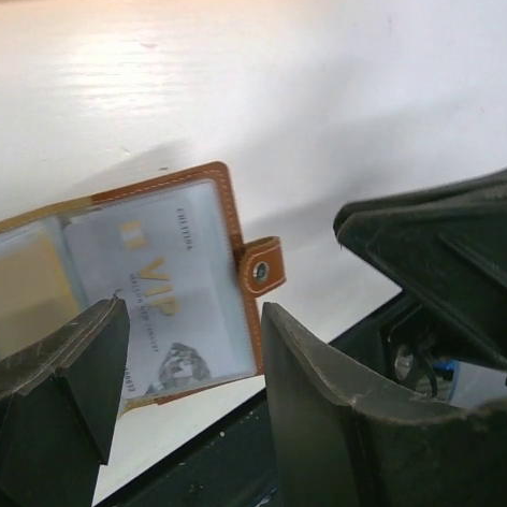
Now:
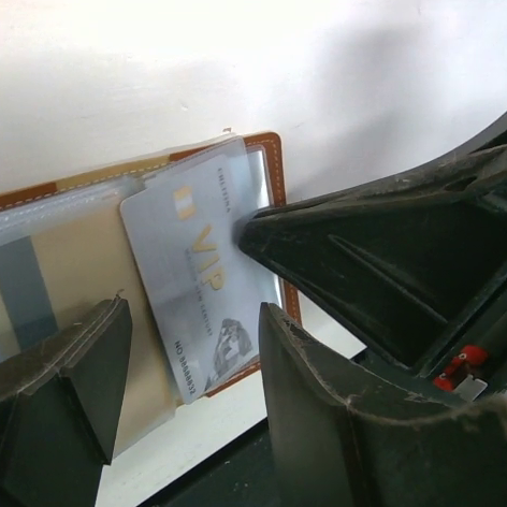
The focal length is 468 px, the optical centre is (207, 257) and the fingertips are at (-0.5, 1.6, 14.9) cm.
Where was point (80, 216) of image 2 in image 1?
[8, 254]
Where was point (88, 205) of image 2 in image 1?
[15, 244]
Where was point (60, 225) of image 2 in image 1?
out of view
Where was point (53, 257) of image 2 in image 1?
out of view
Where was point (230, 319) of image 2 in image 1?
[182, 344]
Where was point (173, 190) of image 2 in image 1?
[119, 223]
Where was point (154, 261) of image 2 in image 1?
[97, 287]
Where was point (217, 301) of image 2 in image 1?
[167, 325]
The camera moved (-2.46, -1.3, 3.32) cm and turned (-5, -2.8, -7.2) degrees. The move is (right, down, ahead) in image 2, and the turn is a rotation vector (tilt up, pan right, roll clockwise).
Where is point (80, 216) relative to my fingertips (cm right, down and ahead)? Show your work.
Same point in image 1: (8, 254)
Lens distortion: small
Corrected for the turn = (8, 254) rotated by (5, 2.8, 7.2) degrees = (38, 190)
Shift in x = 38 − 80 = -42 px
Pixels from centre = 38 − 207 = -169 px
Depth = (focal length × move right − pixels from centre × move ahead) ÷ shift = (468 × (-2.46) − (-169) × 3.32) ÷ (-42) = (-1151.28 − (-561.08)) ÷ (-42) = -590.2 ÷ (-42) = 14.1 cm
Right of the camera = (x − centre x) × depth ÷ focal length = (80 − 207) × 14.1 ÷ 468 = -3.8 cm
Down from the camera = (y − centre y) × depth ÷ focal length = (216 − 257) × 14.1 ÷ 468 = -1.2 cm
Offset = (right, down, depth) − fingertips = (-3.8, -1.2, 14.1) − (-0.5, 1.6, 14.9) = (-3.3, -2.8, -0.8) cm
Would the fingertips close on that exact spot? no
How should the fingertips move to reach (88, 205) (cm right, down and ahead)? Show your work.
Same point in image 1: (15, 244)
Lens distortion: small
Corrected for the turn = (15, 244) rotated by (5, 2.8, 7.2) degrees = (45, 181)
Shift in x = 45 − 88 = -43 px
Pixels from centre = 45 − 207 = -162 px
Depth = (focal length × move right − pixels from centre × move ahead) ÷ shift = (468 × (-2.46) − (-162) × 3.32) ÷ (-43) = (-1151.28 − (-537.84)) ÷ (-43) = -613.44 ÷ (-43) = 14.3 cm
Right of the camera = (x − centre x) × depth ÷ focal length = (88 − 207) × 14.3 ÷ 468 = -3.6 cm
Down from the camera = (y − centre y) × depth ÷ focal length = (205 − 257) × 14.3 ÷ 468 = -1.6 cm
Offset = (right, down, depth) − fingertips = (-3.6, -1.6, 14.3) − (-0.5, 1.6, 14.9) = (-3.1, -3.2, -0.6) cm
Would the fingertips close on that exact spot? no
